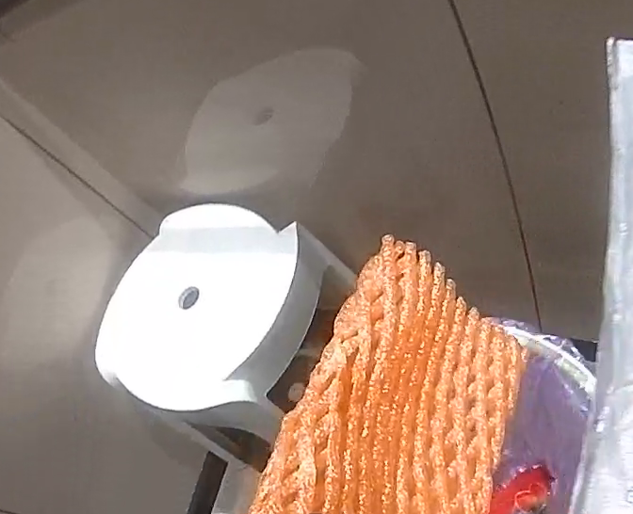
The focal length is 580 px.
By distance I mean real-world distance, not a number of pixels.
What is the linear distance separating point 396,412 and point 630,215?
0.152m

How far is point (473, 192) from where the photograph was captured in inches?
23.45

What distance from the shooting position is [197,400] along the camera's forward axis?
614 millimetres

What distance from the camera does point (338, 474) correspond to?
0.128 metres

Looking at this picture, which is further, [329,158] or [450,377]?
[329,158]

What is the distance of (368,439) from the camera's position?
13.5 cm

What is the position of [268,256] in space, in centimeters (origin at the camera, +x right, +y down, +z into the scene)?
(-5.5, -0.1, 67.6)

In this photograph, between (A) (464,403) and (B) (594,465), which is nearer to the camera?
(A) (464,403)

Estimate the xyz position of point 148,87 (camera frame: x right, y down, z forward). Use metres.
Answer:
(-0.170, -0.186, 0.580)

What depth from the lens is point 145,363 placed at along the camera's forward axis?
26.46 inches

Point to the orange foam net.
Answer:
(397, 448)

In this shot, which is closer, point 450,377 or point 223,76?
point 450,377

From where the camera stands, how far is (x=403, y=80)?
484mm

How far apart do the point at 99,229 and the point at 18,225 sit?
13.3 centimetres

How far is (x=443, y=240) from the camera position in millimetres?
696

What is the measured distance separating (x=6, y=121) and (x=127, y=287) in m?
0.280

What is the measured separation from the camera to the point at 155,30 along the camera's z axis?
0.499 m

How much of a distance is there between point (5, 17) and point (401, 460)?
590mm
